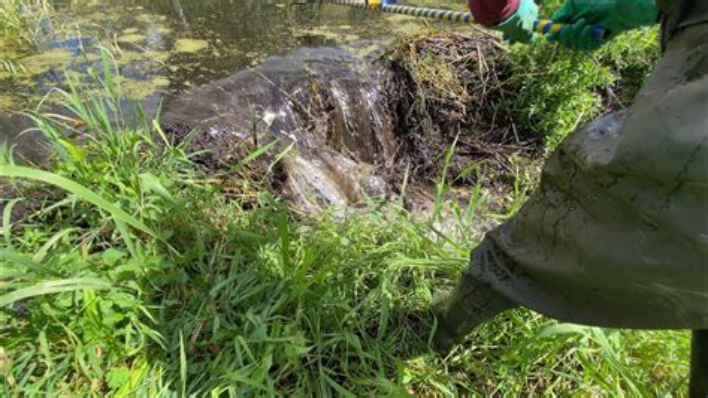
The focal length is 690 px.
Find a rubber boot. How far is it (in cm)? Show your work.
Pixel: (465, 311)
Edges: (433, 338), (492, 289)
Size in the image = sqrt((492 - 433)^2 + (338 - 289)^2) = 77 px
Actual size ≈ 20.0 cm
Distance from the camera = focal length * actual size / size in the image = 690 * 20.0 / 77 = 179.2 cm
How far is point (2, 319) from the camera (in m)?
1.749
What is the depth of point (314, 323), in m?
1.892
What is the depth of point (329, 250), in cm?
207.0
